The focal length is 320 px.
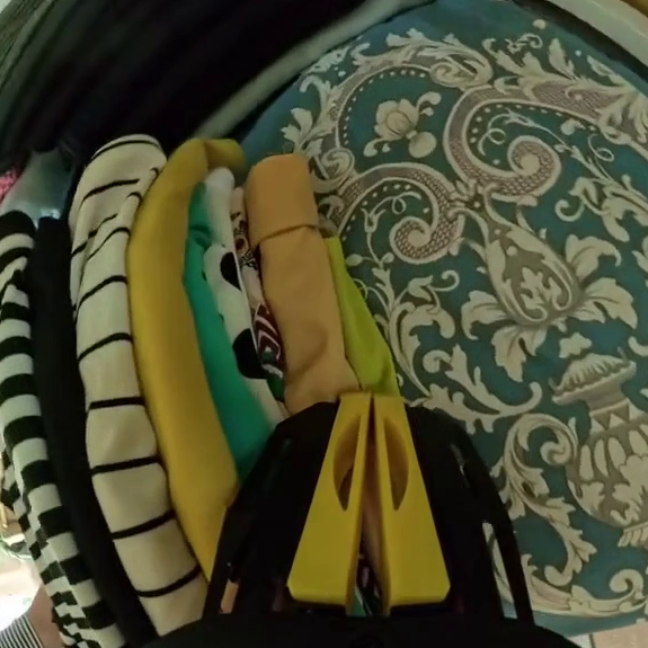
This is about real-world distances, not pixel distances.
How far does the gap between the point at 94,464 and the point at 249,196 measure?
7.03 inches

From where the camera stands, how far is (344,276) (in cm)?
20.6

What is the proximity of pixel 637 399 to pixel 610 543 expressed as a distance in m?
0.08

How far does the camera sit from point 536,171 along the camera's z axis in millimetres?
150

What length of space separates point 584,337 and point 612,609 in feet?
0.57

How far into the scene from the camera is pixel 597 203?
0.13 metres

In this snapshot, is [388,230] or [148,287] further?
[388,230]

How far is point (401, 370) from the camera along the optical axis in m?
0.19

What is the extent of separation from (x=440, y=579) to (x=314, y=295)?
6.22 inches

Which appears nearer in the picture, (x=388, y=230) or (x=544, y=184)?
(x=544, y=184)

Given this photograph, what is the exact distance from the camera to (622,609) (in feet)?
0.25

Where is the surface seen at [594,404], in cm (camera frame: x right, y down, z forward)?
(13.7, 3.3, 11.9)

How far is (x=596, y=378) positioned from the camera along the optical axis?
0.12m

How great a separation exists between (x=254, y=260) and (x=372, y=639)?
0.647 ft

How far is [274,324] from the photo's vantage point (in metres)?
0.19

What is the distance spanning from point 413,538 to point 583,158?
8.40 inches

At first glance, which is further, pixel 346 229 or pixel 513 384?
pixel 346 229

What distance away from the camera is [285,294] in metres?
0.19

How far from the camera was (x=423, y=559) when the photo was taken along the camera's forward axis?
53 mm

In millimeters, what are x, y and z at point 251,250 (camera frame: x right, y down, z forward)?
(-46, -48, 204)

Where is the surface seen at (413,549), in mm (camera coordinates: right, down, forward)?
(19, 49, 56)
